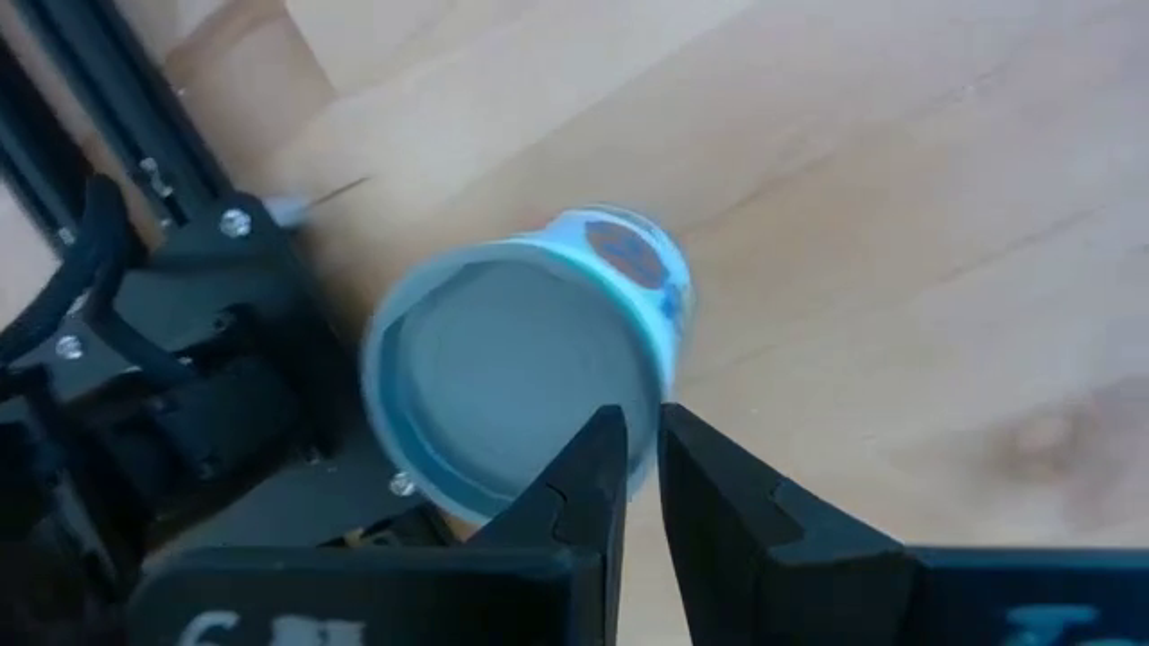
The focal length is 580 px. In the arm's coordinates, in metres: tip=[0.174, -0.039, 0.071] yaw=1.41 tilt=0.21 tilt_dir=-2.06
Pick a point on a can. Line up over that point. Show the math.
Can: pixel (528, 331)
Going straight down, the gripper lands at: (639, 406)
Error right in the image ≈ -0.023 m
Error up in the image ≈ 0.013 m
Image right, in the arm's axes = (cos(yaw), sin(yaw)) = (cos(1.41), sin(1.41)) = (0.160, 0.987)
Image up, in the arm's axes = (-sin(yaw), cos(yaw)) = (-0.987, 0.160)
Move = error right × image right + error up × image up = -0.023 × (0.160, 0.987) + 0.013 × (-0.987, 0.160) = (-0.017, -0.021) m
New position = tip + move = (0.174, -0.039) + (-0.017, -0.021) = (0.157, -0.060) m
Distance to move = √((-0.017)² + (-0.021)²) = 0.027 m
Lined up before the move (within 0.02 m)? 0.027 ≥ 0.02, so no
